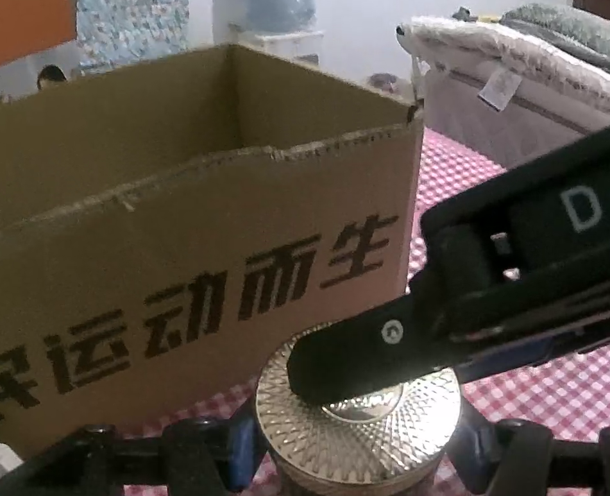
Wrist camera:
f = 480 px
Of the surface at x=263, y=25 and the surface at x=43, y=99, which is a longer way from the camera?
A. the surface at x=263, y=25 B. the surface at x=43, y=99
A
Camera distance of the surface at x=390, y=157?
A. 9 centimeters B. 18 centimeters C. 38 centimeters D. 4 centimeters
B
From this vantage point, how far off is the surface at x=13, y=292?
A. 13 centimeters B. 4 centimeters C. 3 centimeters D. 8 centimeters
A
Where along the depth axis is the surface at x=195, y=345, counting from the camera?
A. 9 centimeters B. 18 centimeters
B
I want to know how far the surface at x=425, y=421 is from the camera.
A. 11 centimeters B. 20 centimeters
A
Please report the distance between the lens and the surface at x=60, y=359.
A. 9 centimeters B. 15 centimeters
B
